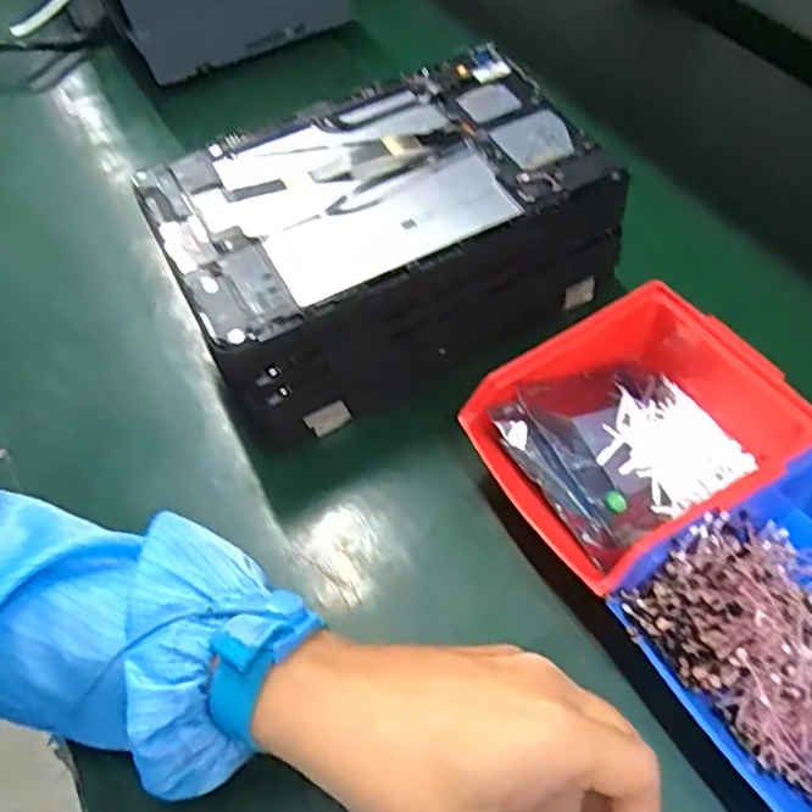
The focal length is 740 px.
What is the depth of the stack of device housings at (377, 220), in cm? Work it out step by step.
Edge pixels: (215, 363), (624, 168)
True size ≈ 27.8 cm
Apparent size = √((624 - 215)² + (363 - 168)²) = 453 px
Depth = focal length × true size / apparent size = 740 × 27.8 / 453 = 45.4 cm
